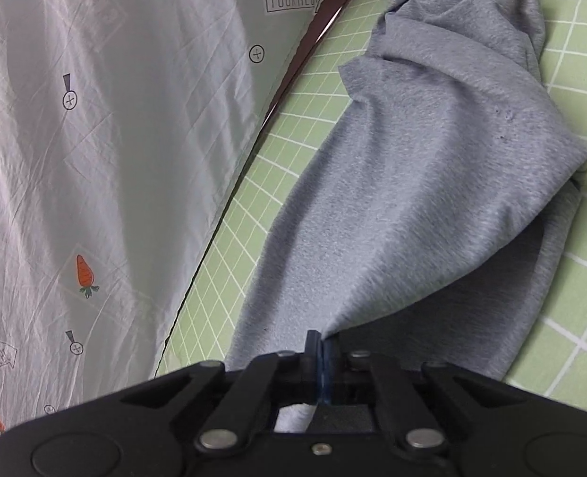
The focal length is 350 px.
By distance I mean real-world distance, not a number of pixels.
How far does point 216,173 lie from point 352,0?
1.274ft

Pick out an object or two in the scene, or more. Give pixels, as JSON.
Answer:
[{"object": "sweatpants", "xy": [412, 187]}]

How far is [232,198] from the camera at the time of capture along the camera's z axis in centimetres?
55.7

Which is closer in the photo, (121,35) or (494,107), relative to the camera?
(494,107)

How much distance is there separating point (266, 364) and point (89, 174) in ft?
1.601

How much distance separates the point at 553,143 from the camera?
12.5 centimetres

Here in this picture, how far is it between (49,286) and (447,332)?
0.579m

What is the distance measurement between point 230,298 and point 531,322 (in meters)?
0.363

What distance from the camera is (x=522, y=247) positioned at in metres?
0.162

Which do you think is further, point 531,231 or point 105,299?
point 105,299

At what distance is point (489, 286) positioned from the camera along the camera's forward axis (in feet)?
0.549

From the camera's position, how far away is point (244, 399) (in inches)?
2.75

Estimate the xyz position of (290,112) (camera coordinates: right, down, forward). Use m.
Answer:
(-0.007, -0.191, 0.508)

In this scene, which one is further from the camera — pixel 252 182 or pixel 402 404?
pixel 252 182

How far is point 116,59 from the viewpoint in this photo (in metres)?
0.404

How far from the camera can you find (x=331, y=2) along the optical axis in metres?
0.515

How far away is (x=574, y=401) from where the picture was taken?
0.121 meters

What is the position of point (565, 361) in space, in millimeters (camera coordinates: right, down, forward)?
(141, 64, 134)
